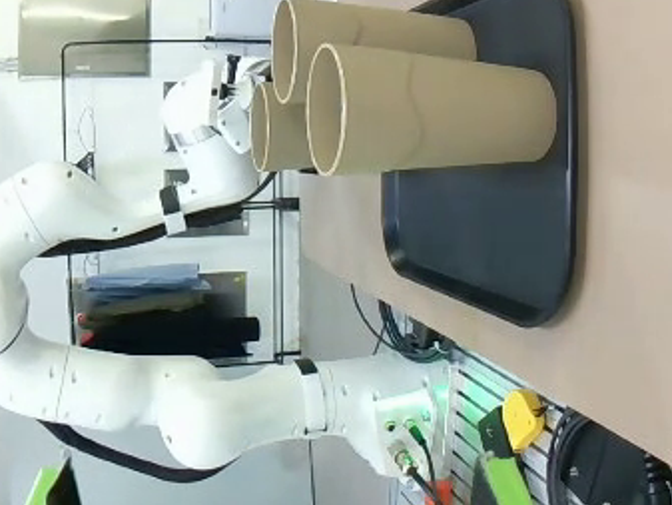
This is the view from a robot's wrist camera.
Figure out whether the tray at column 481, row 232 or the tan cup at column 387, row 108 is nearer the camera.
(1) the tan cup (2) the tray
(1) the tan cup
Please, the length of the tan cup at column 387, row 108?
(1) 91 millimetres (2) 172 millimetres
(2) 172 millimetres
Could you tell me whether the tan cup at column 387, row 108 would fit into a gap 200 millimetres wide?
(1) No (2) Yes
(2) Yes
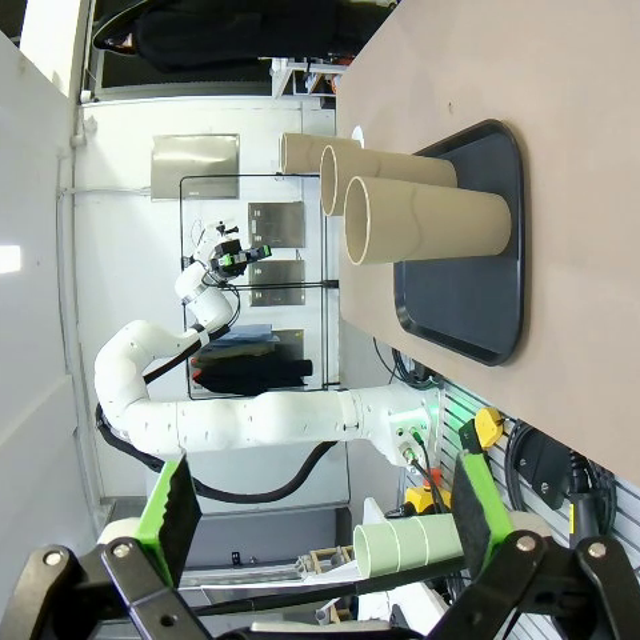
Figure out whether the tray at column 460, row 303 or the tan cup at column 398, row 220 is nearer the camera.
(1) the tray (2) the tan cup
(2) the tan cup
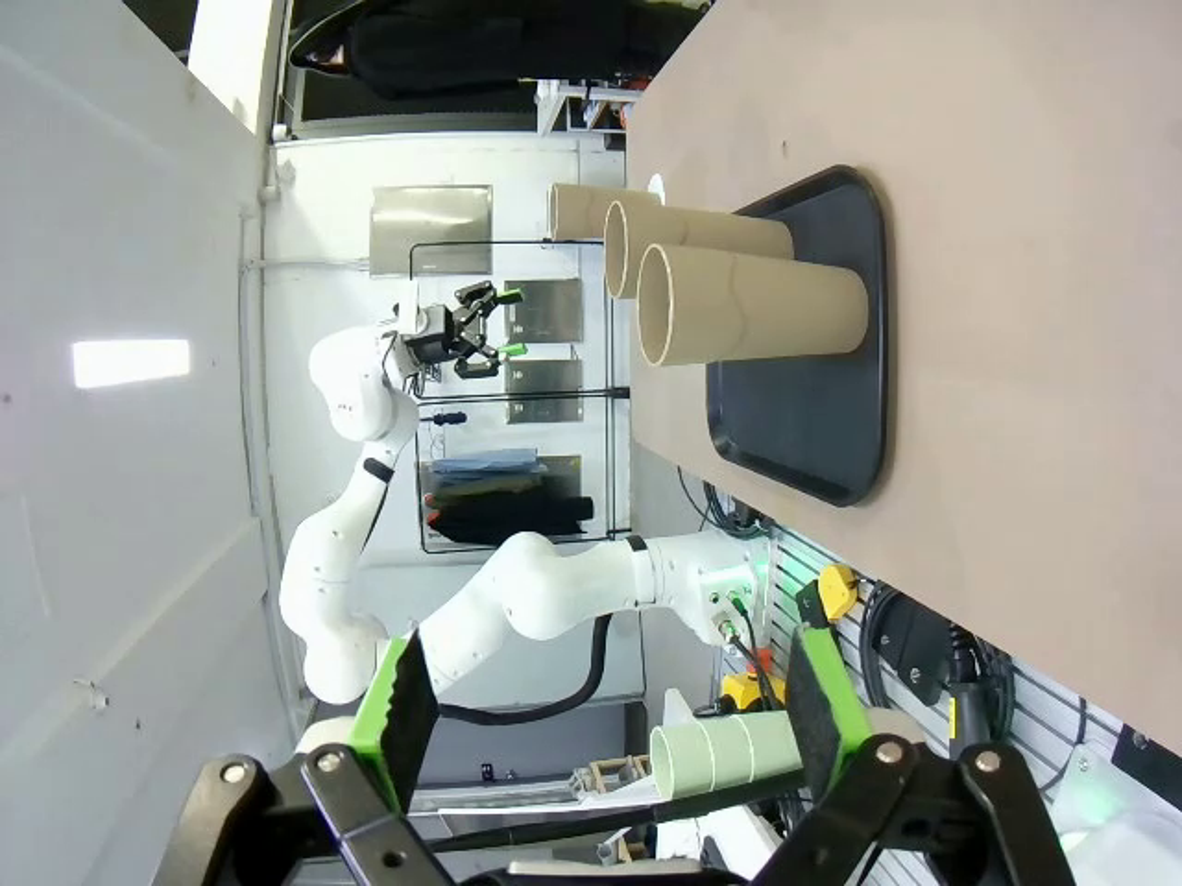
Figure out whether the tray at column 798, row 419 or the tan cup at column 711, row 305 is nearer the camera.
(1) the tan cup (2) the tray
(1) the tan cup
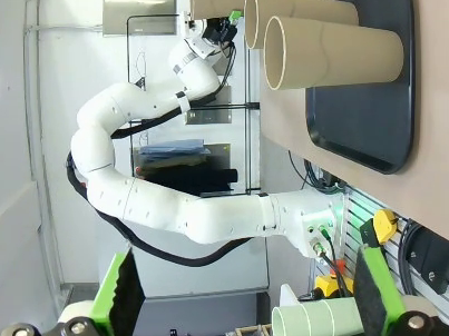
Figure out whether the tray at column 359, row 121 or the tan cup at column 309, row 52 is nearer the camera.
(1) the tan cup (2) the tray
(1) the tan cup
